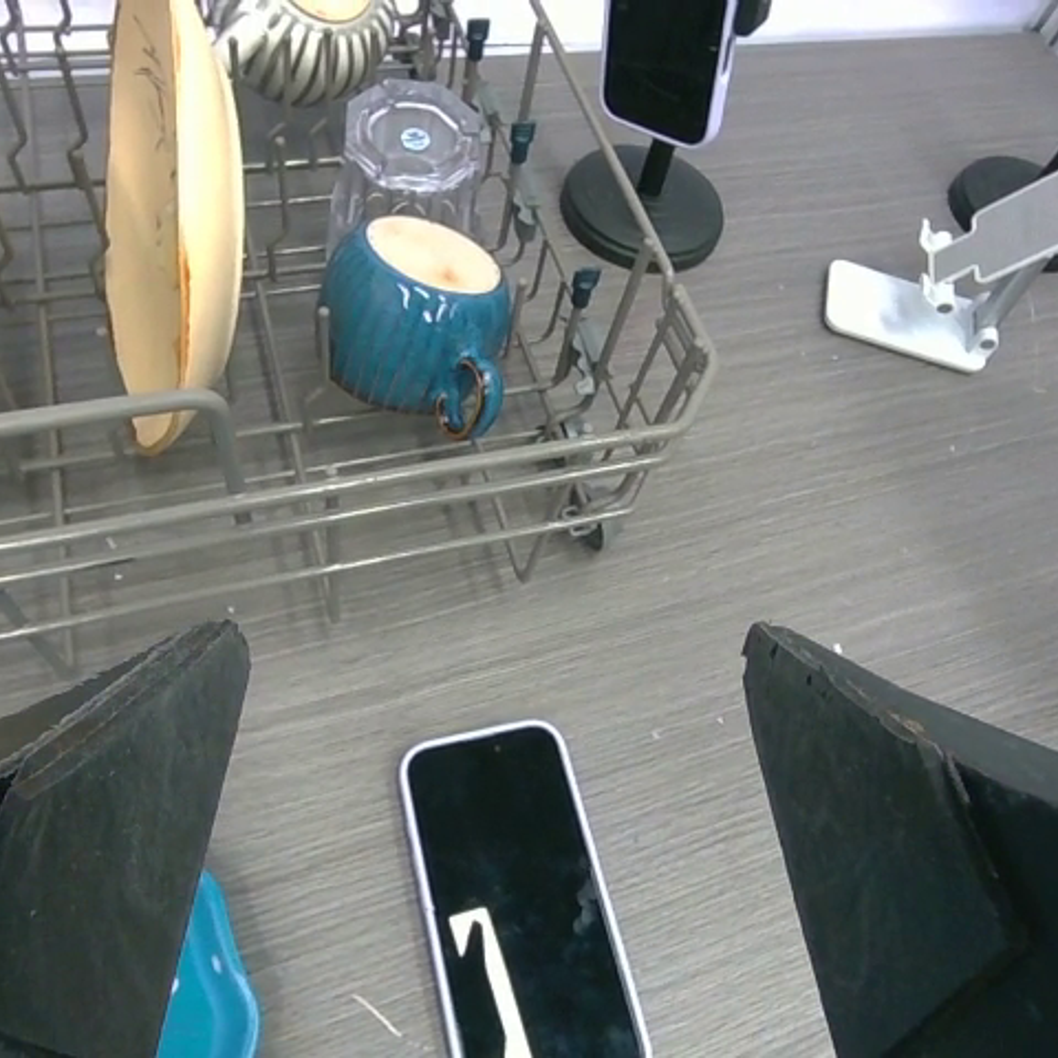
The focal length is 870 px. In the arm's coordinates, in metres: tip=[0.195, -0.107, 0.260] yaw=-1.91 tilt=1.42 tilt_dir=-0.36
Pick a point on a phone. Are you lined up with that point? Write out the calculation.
Phone: at (534, 975)
Going straight down, the gripper lands at: (416, 876)
Offset right in the image ≈ 0.049 m
Offset up in the image ≈ -0.037 m
Image right, in the arm's axes = (cos(yaw), sin(yaw)) = (cos(-1.91), sin(-1.91)) = (-0.333, -0.943)
Image up, in the arm's axes = (-sin(yaw), cos(yaw)) = (0.943, -0.333)
Move = offset right × image right + offset up × image up = 0.049 × (-0.333, -0.943) + (-0.037) × (0.943, -0.333) = (-0.051, -0.034) m
New position = tip + move = (0.195, -0.107) + (-0.051, -0.034) = (0.144, -0.141) m
Distance to move = √((-0.051)² + (-0.034)²) = 0.061 m
Lined up (within 0.02 m)? 0.061 ≥ 0.02, so no
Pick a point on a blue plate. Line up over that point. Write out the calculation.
Blue plate: at (214, 1019)
Going straight down, the gripper lands at: (416, 876)
Offset right in the image ≈ -0.071 m
Offset up in the image ≈ -0.052 m
Image right, in the arm's axes = (cos(yaw), sin(yaw)) = (cos(-1.91), sin(-1.91)) = (-0.333, -0.943)
Image up, in the arm's axes = (-sin(yaw), cos(yaw)) = (0.943, -0.333)
Move = offset right × image right + offset up × image up = -0.071 × (-0.333, -0.943) + (-0.052) × (0.943, -0.333) = (-0.025, 0.084) m
New position = tip + move = (0.195, -0.107) + (-0.025, 0.084) = (0.170, -0.023) m
Distance to move = √((-0.025)² + 0.084²) = 0.088 m
Lined up before the move (within 0.02 m)? 0.088 ≥ 0.02, so no
